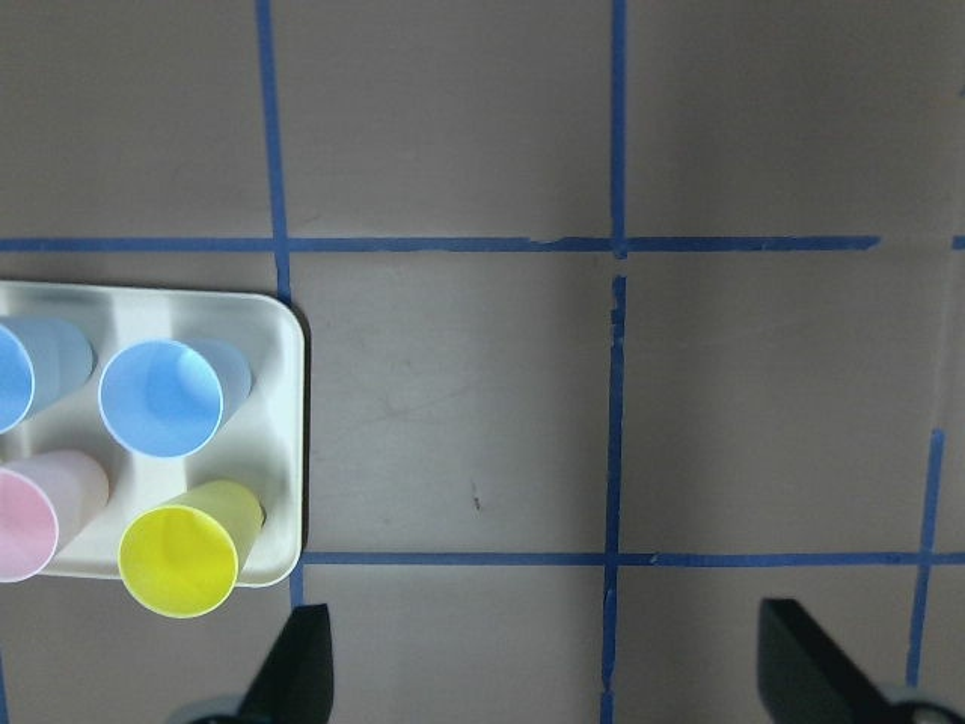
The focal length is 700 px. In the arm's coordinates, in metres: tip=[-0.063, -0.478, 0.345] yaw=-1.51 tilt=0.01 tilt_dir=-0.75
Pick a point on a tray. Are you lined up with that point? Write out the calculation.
Tray: at (257, 451)
Where the gripper would land: (505, 391)
Offset right in the image: about -0.185 m
Offset up in the image: about -0.043 m
Image right, in the arm's axes = (cos(yaw), sin(yaw)) = (cos(-1.51), sin(-1.51)) = (0.061, -0.998)
Image up, in the arm's axes = (-sin(yaw), cos(yaw)) = (0.998, 0.061)
Move = offset right * image right + offset up * image up = -0.185 * (0.061, -0.998) + (-0.043) * (0.998, 0.061) = (-0.054, 0.182) m
Target = tip + move = (-0.063, -0.478) + (-0.054, 0.182) = (-0.117, -0.296) m
Distance to move = sqrt((-0.054)^2 + 0.182^2) = 0.190 m
Lined up (within 0.02 m)? 0.190 >= 0.02, so no
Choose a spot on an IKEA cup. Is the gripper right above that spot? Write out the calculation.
IKEA cup: at (183, 554)
Where the gripper would land: (505, 391)
Offset right in the image: about -0.230 m
Offset up in the image: about -0.109 m
Image right, in the arm's axes = (cos(yaw), sin(yaw)) = (cos(-1.51), sin(-1.51)) = (0.061, -0.998)
Image up, in the arm's axes = (-sin(yaw), cos(yaw)) = (0.998, 0.061)
Move = offset right * image right + offset up * image up = -0.230 * (0.061, -0.998) + (-0.109) * (0.998, 0.061) = (-0.123, 0.223) m
Target = tip + move = (-0.063, -0.478) + (-0.123, 0.223) = (-0.186, -0.255) m
Distance to move = sqrt((-0.123)^2 + 0.223^2) = 0.255 m
Lined up (within 0.02 m)? 0.255 >= 0.02, so no
